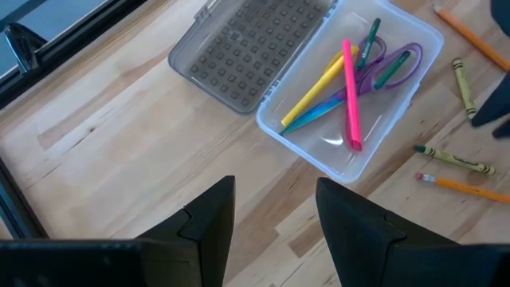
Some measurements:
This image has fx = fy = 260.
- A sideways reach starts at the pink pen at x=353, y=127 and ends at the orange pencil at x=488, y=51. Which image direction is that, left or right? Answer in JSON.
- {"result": "right"}
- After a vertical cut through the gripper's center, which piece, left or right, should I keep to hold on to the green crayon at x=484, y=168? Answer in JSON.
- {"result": "right"}
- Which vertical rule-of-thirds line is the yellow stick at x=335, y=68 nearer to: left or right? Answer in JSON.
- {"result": "right"}
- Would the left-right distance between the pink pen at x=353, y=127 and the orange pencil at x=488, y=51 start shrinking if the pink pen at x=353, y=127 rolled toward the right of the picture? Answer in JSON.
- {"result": "yes"}
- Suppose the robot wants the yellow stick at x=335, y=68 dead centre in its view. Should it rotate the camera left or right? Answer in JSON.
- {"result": "right"}
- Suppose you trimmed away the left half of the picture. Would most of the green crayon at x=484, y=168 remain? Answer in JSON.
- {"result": "yes"}
